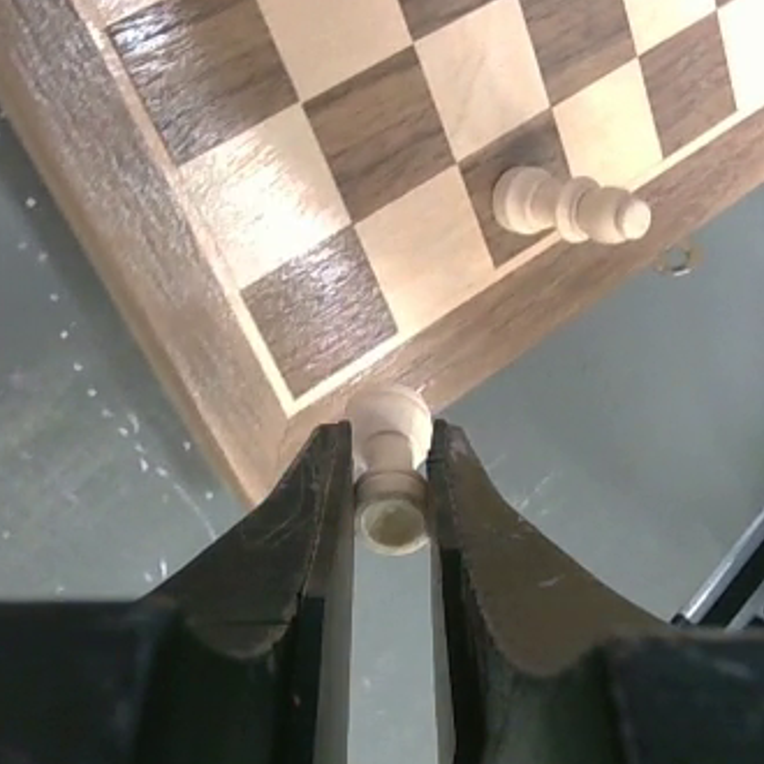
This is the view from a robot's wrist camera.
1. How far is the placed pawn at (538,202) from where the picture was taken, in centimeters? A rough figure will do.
Around 21 centimeters
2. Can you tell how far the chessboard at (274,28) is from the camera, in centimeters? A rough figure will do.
Around 19 centimeters
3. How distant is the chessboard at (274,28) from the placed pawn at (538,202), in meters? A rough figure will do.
Around 0.07 meters
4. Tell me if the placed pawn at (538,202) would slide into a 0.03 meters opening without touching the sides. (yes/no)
Yes
